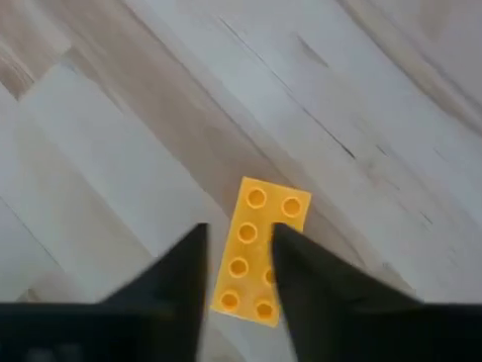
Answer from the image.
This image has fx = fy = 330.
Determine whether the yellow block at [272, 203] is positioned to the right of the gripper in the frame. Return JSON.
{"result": true}
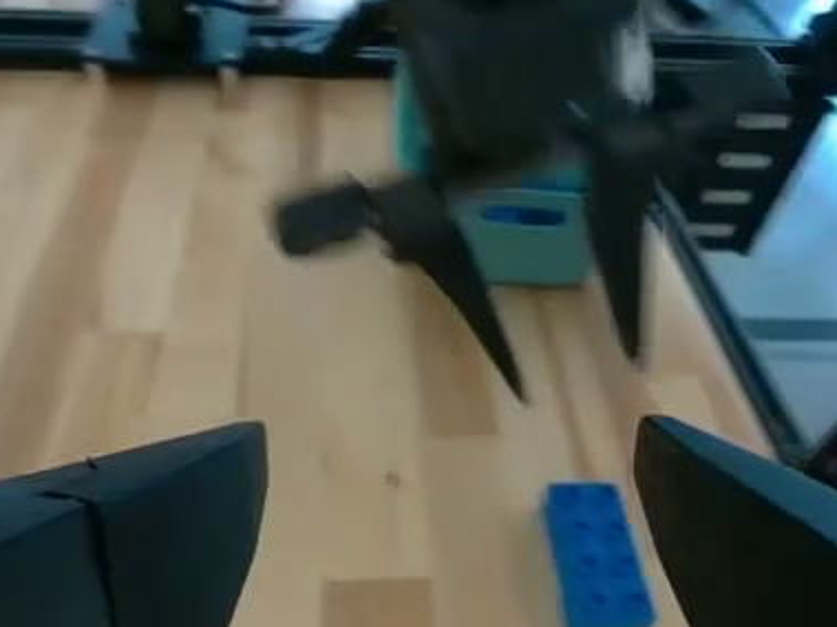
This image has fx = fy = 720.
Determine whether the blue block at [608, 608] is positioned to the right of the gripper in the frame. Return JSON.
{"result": true}
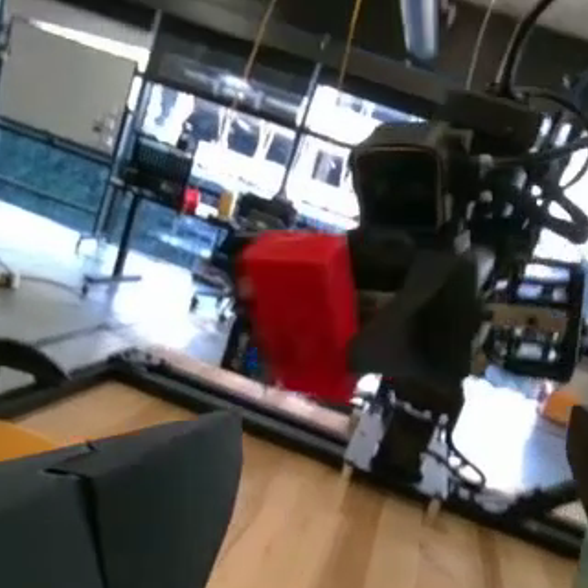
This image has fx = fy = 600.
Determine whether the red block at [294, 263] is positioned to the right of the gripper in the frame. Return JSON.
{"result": false}
